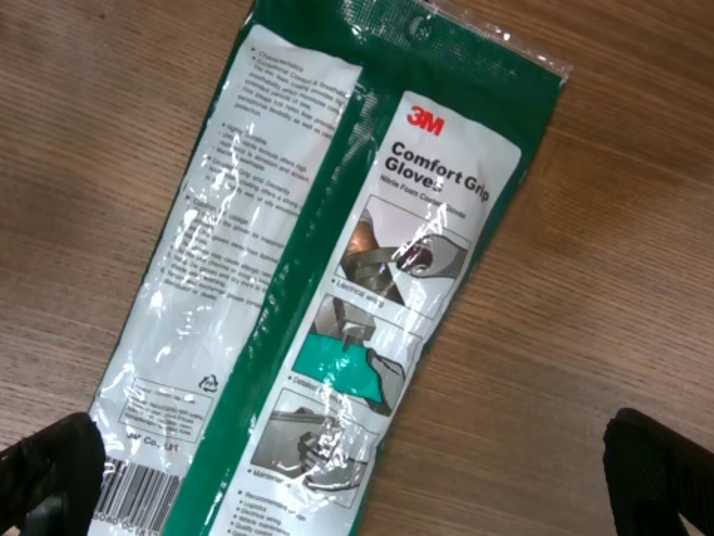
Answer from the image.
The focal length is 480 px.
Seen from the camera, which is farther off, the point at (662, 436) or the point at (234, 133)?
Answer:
That's the point at (234, 133).
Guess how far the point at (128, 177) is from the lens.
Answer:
That's 21.3 cm.
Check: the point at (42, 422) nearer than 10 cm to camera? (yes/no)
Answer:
No.
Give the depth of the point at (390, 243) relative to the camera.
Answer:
Maybe 21.2 cm.
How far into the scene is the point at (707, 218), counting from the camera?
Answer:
24.0 cm or so.
